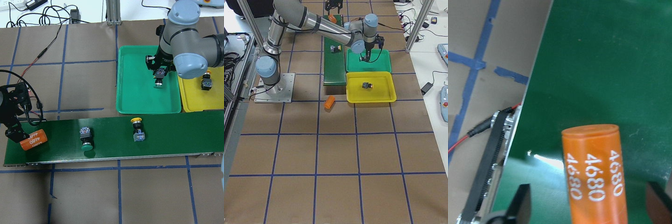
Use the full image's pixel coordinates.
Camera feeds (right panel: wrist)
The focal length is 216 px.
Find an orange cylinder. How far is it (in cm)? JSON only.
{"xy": [595, 177], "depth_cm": 15.2}
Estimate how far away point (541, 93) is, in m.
0.18
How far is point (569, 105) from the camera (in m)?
0.19
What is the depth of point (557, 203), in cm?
19.0
